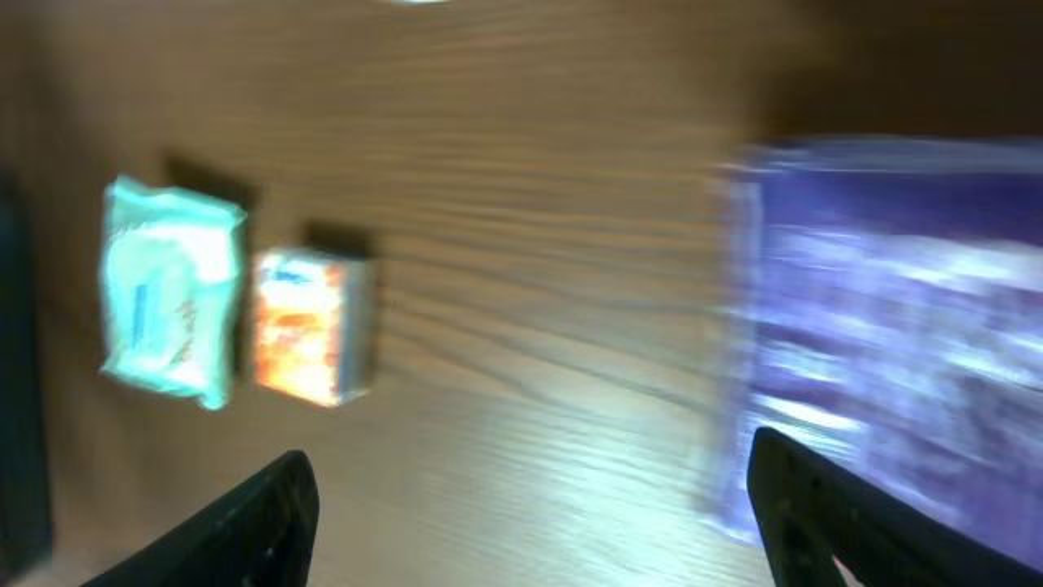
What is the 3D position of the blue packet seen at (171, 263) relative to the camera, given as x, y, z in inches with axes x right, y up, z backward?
-7.6, 0.6, -11.5

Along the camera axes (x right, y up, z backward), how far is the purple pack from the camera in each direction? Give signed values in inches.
5.2, 0.9, -7.4

